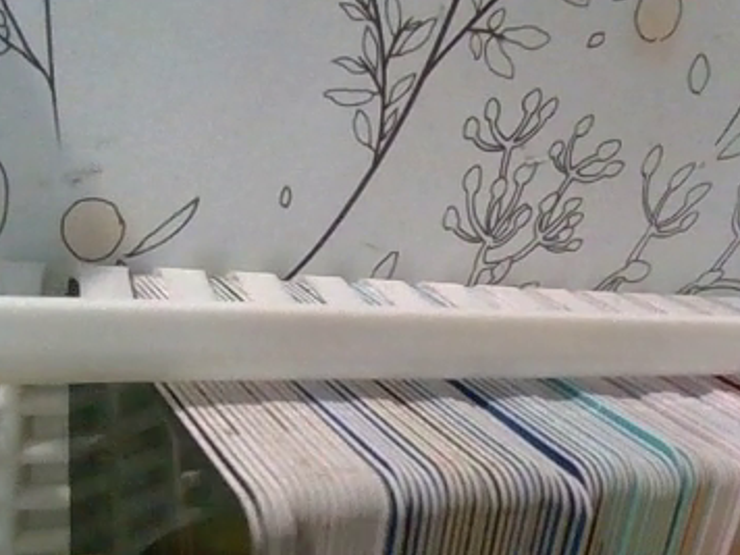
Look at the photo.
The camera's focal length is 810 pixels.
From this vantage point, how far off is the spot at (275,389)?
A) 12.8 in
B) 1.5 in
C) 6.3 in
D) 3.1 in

D)

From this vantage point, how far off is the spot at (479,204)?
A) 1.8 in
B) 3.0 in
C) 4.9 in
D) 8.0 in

C)

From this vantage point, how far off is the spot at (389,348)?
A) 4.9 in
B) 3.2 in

B)

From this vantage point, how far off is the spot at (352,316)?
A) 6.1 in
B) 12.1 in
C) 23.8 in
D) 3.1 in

D)

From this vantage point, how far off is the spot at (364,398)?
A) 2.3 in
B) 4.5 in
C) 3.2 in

C)

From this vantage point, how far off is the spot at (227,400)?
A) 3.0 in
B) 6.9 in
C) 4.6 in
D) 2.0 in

A)

